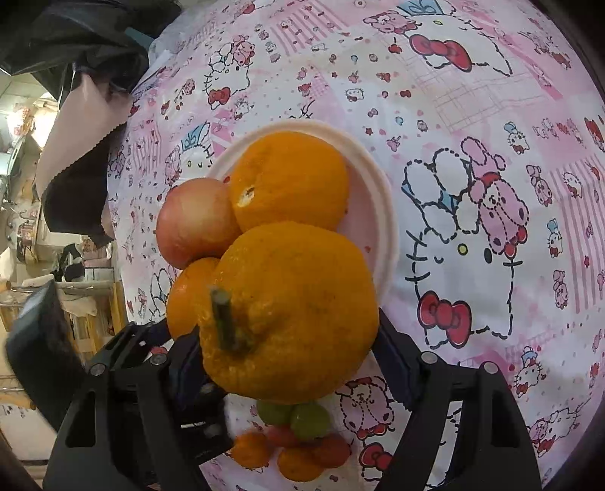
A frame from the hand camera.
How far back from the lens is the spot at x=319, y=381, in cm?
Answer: 7.7 cm.
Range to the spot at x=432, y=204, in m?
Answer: 0.136 m.
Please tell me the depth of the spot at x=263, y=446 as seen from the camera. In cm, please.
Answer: 17.1 cm.
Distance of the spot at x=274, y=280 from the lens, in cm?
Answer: 7.7 cm.
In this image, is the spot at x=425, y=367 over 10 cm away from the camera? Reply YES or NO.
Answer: NO.
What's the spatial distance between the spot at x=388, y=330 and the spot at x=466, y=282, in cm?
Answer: 8.1 cm.
